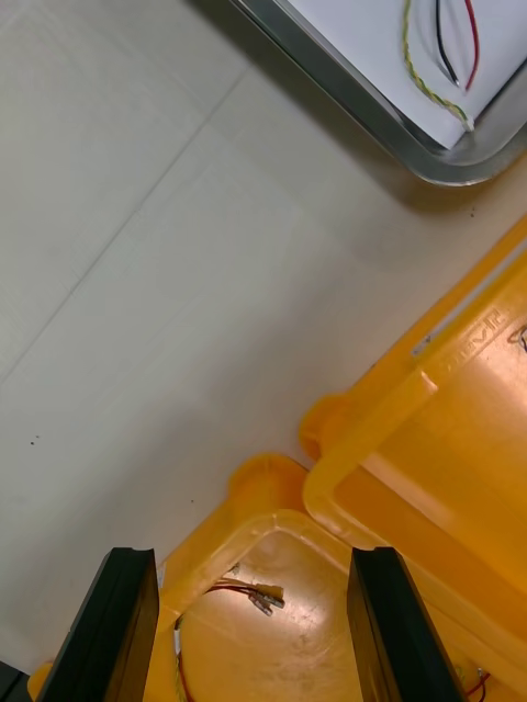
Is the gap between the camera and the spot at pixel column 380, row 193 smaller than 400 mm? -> Yes.
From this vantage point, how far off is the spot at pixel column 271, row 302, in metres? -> 0.251 m.
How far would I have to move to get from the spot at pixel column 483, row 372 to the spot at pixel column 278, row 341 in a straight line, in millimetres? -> 129 mm.
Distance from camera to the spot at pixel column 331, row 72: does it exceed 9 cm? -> Yes.
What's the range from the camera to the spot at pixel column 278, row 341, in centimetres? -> 25.9 cm.
